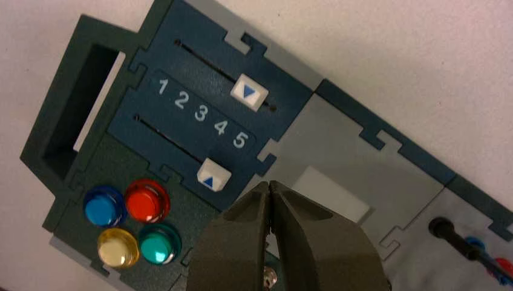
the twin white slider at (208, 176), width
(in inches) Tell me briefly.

Looks like 0.7 inches.

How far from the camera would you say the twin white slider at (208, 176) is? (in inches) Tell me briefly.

Estimated at 6.0 inches.

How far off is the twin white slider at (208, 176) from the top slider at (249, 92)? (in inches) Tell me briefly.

Roughly 2.1 inches.

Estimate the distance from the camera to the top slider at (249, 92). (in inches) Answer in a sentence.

It's about 5.5 inches away.

